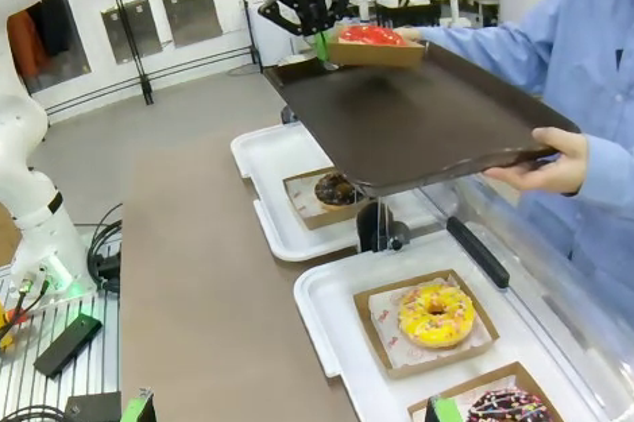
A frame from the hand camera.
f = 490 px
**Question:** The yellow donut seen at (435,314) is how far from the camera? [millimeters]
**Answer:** Around 566 millimeters

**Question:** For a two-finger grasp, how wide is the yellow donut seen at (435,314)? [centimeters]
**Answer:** Around 9.1 centimeters

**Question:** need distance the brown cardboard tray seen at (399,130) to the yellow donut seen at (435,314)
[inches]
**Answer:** Around 8.8 inches

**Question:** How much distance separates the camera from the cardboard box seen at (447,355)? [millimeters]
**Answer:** Around 527 millimeters

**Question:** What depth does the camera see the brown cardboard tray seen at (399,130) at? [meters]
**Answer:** Around 0.516 meters

